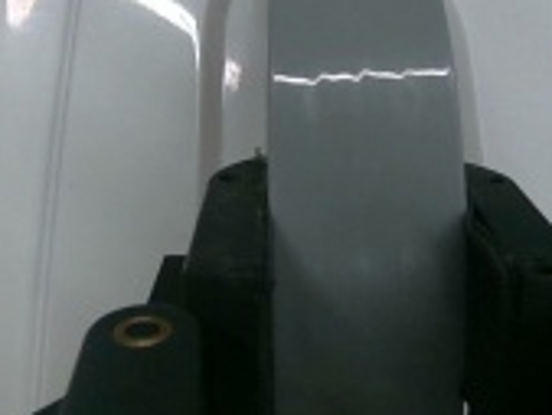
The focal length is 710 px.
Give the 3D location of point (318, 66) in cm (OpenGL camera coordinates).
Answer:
(0.6, 1.9, -9.3)

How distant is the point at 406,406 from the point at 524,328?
20 mm

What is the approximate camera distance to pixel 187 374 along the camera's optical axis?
0.218 ft

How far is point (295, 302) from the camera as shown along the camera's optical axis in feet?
0.286

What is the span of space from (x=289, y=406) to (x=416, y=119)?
4.0 cm

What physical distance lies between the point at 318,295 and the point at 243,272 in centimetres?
1.5

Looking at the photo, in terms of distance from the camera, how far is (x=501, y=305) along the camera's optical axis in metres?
0.079

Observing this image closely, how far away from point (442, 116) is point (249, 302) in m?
0.037

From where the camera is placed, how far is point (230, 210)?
0.090 m

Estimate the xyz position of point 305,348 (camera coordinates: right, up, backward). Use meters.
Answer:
(0.004, -0.017, -0.087)

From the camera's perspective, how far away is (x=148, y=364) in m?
0.068

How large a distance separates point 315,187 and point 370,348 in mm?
21

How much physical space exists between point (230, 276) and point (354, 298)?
1.9 centimetres

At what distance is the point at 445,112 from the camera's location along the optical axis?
3.64 inches

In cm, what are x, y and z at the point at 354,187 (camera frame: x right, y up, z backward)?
(1.0, 0.3, -8.9)

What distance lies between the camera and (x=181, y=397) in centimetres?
6.4

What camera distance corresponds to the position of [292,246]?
8.8cm

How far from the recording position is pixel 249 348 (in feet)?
0.252
